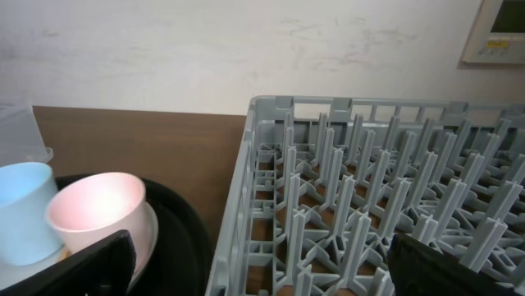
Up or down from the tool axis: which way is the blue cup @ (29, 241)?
Down.
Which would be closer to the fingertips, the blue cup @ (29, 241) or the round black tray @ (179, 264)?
The round black tray.
